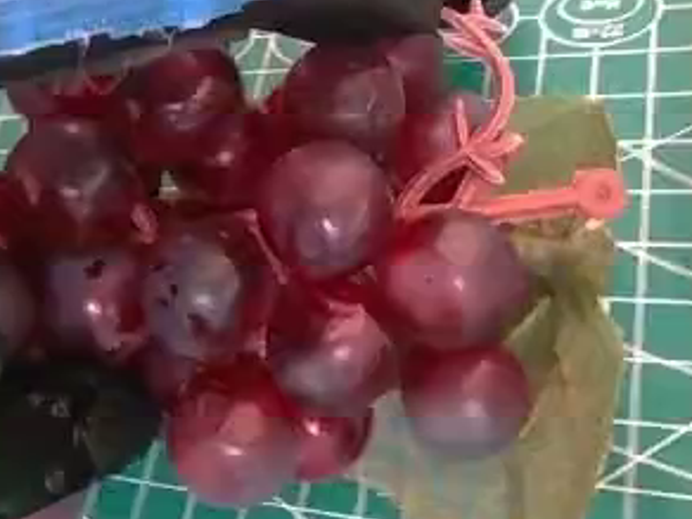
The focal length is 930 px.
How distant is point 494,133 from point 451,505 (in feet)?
0.166

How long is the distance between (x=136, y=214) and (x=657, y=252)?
3.29 inches

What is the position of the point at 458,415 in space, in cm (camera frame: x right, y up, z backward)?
(1.3, -1.8, -11.2)

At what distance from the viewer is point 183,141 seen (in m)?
0.121

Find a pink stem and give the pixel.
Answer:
(600,193)

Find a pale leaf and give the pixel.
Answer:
[520,451]

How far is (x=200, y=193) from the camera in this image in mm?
123

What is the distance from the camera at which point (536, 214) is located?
0.403 feet

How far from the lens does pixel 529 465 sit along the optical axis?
4.98 inches

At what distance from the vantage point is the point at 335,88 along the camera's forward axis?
119 millimetres

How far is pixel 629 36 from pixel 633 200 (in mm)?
36

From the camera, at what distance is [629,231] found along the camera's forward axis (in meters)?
0.155

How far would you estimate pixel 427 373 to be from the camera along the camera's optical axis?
114 millimetres

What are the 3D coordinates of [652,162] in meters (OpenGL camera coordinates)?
(0.051, 0.017, -0.160)

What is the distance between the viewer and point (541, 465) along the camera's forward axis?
0.127 m

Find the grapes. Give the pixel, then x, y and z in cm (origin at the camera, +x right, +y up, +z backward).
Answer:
(299, 264), at (-0.6, 0.0, -11.2)
